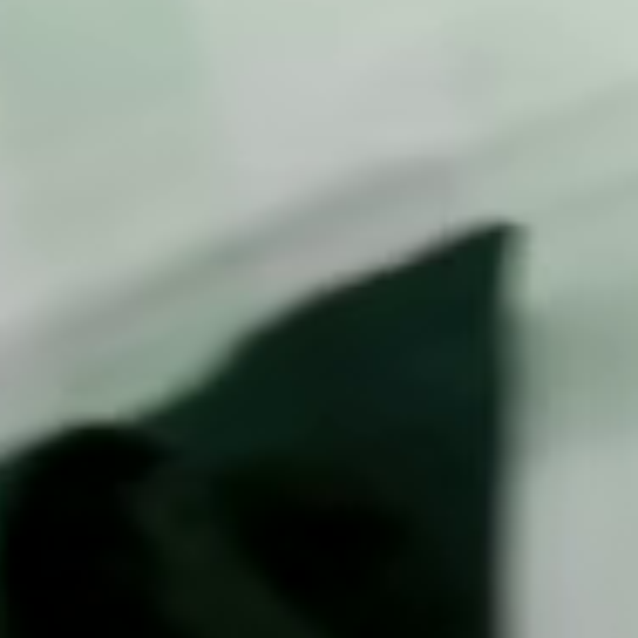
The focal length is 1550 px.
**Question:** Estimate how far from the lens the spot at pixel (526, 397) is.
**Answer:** Estimated at 9.4 in.

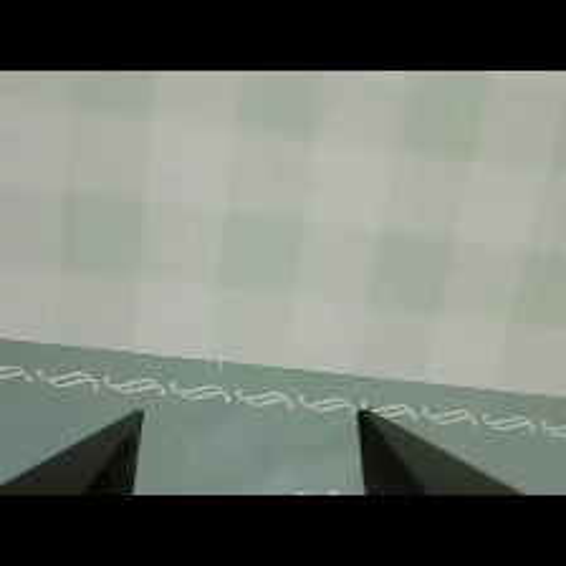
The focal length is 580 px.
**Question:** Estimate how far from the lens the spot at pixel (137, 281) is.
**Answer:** Estimated at 12.0 in.

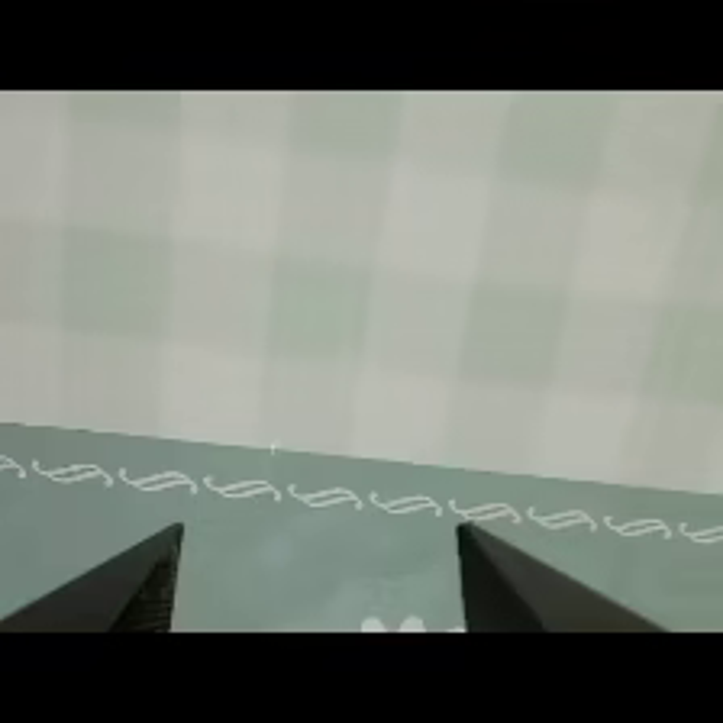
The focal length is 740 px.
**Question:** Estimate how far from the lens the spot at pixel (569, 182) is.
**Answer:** Estimated at 11.5 in.

